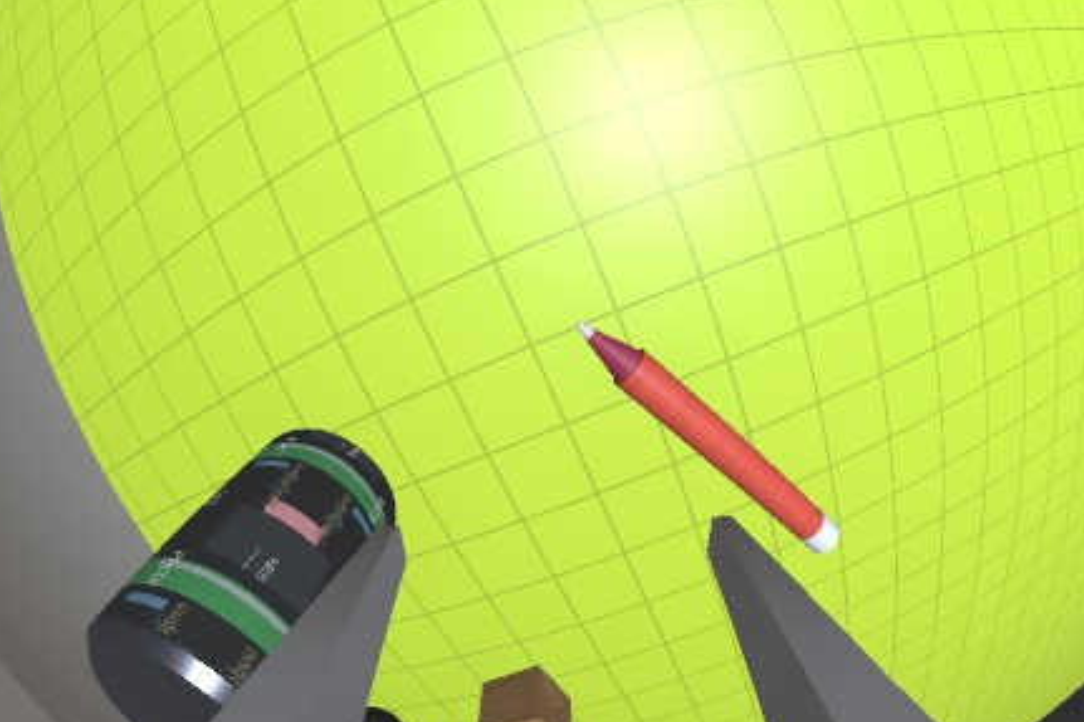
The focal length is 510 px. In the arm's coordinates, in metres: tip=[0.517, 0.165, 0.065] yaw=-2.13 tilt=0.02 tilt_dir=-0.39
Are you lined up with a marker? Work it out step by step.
Marker: at (713, 438)
Going straight down, the gripper lands at: (553, 401)
Error right in the picture ≈ 0.056 m
Error up in the picture ≈ -0.011 m
Picture right, in the arm's axes = (cos(yaw), sin(yaw)) = (cos(-2.13), sin(-2.13)) = (-0.531, -0.848)
Picture up, in the arm's axes = (-sin(yaw), cos(yaw)) = (0.848, -0.531)
Move = error right × picture right + error up × picture up = 0.056 × (-0.531, -0.848) + (-0.011) × (0.848, -0.531) = (-0.039, -0.042) m
Goal = tip + move = (0.517, 0.165) + (-0.039, -0.042) = (0.478, 0.123) m
Distance to move = √((-0.039)² + (-0.042)²) = 0.057 m
Lined up (within 0.02 m)? 0.057 ≥ 0.02, so no
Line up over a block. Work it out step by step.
Block: at (526, 715)
Going straight down, the gripper lands at: (553, 401)
Error right in the picture ≈ -0.017 m
Error up in the picture ≈ -0.145 m
Picture right, in the arm's axes = (cos(yaw), sin(yaw)) = (cos(-2.13), sin(-2.13)) = (-0.531, -0.848)
Picture up, in the arm's axes = (-sin(yaw), cos(yaw)) = (0.848, -0.531)
Move = error right × picture right + error up × picture up = -0.017 × (-0.531, -0.848) + (-0.145) × (0.848, -0.531) = (-0.114, 0.091) m
Goal = tip + move = (0.517, 0.165) + (-0.114, 0.091) = (0.403, 0.256) m
Distance to move = √((-0.114)² + 0.091²) = 0.146 m
Lined up before the move (within 0.02 m)? 0.146 ≥ 0.02, so no
